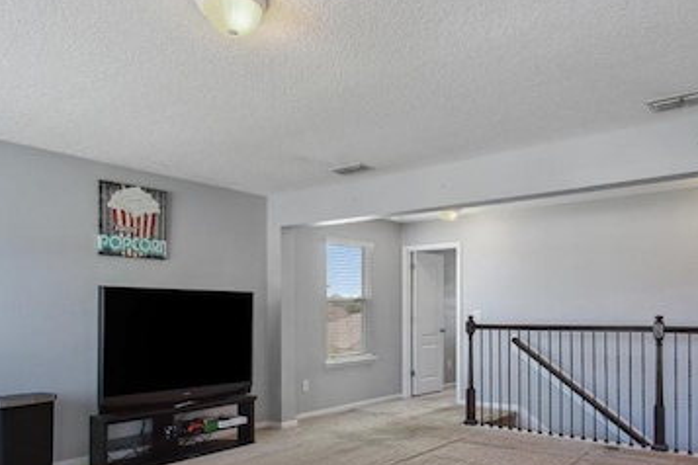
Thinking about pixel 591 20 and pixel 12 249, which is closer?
pixel 591 20

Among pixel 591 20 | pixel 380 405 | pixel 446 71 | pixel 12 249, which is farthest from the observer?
pixel 380 405

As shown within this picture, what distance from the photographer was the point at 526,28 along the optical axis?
2645 mm

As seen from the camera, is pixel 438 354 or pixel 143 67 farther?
pixel 438 354

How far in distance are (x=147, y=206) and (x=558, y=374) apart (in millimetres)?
4637

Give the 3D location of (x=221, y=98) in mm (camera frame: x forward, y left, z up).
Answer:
(3457, 736, 758)

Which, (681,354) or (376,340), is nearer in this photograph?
(681,354)

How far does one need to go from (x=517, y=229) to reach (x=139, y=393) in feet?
15.9

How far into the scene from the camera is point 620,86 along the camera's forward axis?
332 cm

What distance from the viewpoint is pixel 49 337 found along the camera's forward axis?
438 centimetres

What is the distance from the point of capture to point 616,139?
13.5ft

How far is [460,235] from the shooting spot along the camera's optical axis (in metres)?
7.66

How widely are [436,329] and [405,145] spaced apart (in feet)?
14.7

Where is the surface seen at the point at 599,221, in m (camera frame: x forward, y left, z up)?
(6.66, -2.84, 0.10)

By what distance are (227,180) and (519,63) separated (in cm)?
322

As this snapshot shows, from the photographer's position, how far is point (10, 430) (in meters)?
3.74

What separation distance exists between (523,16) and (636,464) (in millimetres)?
3709

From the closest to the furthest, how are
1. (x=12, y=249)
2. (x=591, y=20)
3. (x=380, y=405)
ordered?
(x=591, y=20)
(x=12, y=249)
(x=380, y=405)

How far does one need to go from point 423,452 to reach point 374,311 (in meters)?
2.87

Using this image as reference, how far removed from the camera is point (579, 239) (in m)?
6.77

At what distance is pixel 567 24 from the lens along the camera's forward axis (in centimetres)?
262

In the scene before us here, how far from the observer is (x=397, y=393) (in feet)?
25.5

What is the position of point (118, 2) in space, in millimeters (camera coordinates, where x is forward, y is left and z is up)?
(2416, 919, 900)
